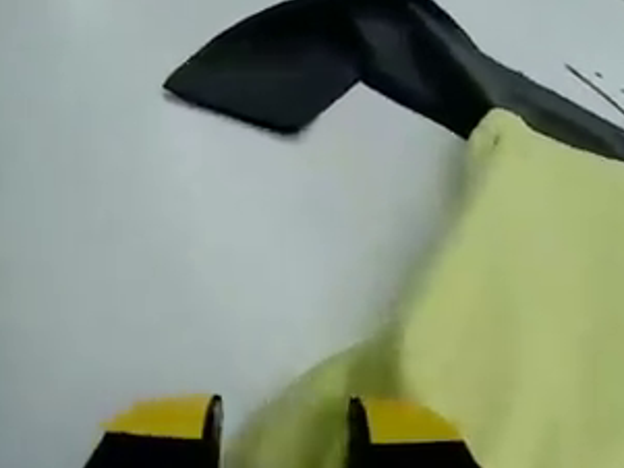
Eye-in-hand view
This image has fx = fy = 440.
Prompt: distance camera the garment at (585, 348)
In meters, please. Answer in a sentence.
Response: The depth is 0.164 meters.

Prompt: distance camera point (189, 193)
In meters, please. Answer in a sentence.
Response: The depth is 0.190 meters.

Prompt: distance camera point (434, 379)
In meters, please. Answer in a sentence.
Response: The depth is 0.127 meters.

